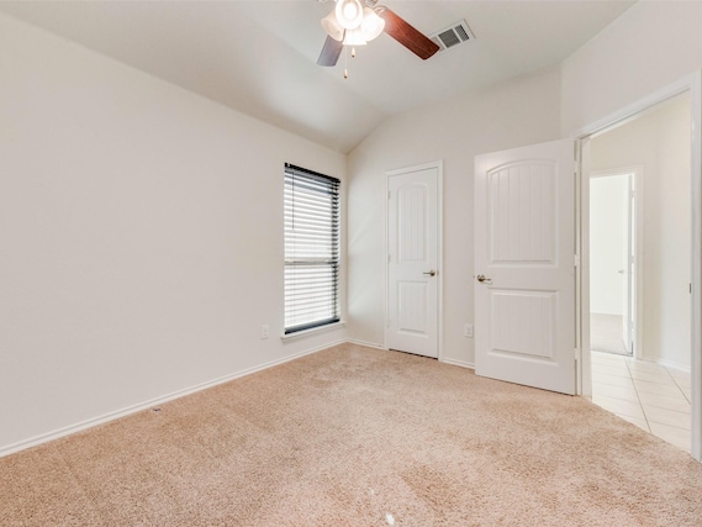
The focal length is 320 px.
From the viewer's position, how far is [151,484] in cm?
157

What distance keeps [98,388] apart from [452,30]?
353cm

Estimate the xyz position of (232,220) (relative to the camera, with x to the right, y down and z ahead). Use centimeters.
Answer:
(-107, -39, 292)

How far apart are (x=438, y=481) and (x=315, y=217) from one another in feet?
9.52

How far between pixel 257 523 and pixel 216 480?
0.39 metres

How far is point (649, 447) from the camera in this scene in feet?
5.68

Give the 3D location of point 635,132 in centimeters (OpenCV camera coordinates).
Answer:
(304, -140, 322)

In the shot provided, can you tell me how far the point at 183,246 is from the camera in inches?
102

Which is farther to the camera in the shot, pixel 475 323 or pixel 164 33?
pixel 475 323

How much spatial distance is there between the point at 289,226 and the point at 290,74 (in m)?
1.43

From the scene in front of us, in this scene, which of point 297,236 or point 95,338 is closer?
point 95,338

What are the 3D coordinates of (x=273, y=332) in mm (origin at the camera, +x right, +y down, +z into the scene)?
(-788, 708, 3271)

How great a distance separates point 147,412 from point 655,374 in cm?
434

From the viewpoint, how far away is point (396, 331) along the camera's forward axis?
145 inches

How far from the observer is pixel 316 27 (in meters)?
2.34

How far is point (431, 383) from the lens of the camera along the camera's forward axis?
2737mm

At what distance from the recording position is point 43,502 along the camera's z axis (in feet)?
4.82

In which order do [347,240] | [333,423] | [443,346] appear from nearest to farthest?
[333,423] < [443,346] < [347,240]

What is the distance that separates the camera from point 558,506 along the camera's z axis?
4.34ft

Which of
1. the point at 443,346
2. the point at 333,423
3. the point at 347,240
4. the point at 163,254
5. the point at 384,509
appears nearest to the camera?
the point at 384,509

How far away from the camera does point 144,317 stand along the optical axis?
2384 mm

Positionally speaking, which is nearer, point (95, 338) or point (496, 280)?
point (95, 338)

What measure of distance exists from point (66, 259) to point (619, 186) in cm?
754
